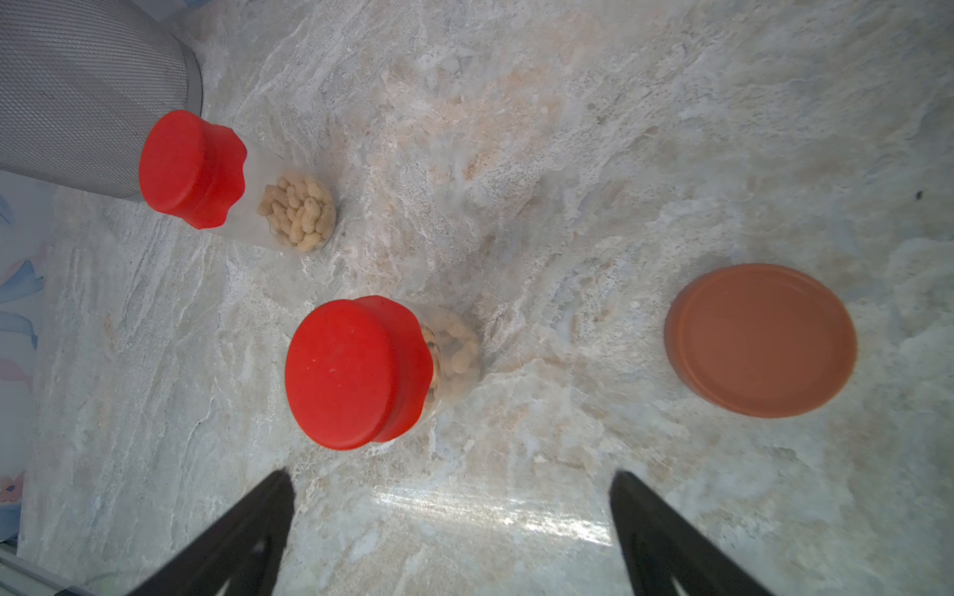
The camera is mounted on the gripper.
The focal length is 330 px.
Input: Splitting the image down the middle and listing items per half, on which half's list, left or right, does the jar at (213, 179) appear?
Output: left
Input: Exchanging the jar with the brown lid, does the jar travel toward the image's left or right side?
Output: right
Input: If the screen darkens row by row starting at the top, which of the jar or the brown lid goes dark first?
Output: the jar
Input: If you cropped rows off the bottom of the photo one at a time, which of the jar or the brown lid would disappear first?
Output: the brown lid
